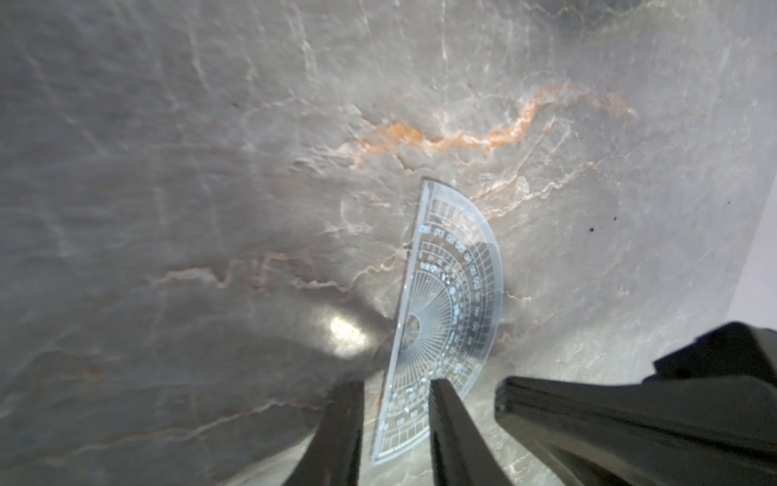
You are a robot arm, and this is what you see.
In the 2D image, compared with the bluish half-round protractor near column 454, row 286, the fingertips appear lower.
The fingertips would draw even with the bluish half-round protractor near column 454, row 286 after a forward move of 2.9cm.
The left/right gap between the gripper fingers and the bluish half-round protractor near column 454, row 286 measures 2.6cm right.
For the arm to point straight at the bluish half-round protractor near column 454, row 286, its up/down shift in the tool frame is 2.2cm up.
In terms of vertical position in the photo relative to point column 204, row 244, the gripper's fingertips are further down.
